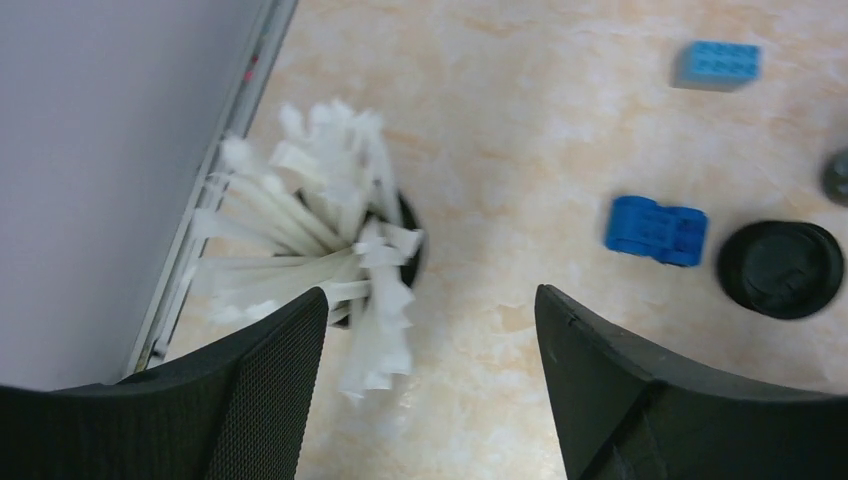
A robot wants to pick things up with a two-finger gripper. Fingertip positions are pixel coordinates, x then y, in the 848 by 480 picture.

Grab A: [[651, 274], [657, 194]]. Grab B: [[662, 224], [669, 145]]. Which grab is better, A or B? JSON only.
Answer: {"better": "A", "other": "finger_hits_object"}

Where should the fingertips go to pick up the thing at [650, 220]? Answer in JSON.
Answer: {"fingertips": [[645, 269], [660, 196]]}

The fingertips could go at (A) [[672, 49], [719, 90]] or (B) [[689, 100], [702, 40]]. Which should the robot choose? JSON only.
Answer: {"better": "B", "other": "finger_hits_object"}

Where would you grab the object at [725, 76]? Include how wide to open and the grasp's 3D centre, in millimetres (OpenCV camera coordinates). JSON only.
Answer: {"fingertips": [[689, 32], [725, 111]], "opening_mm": 88, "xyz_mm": [281, -171, 435]}

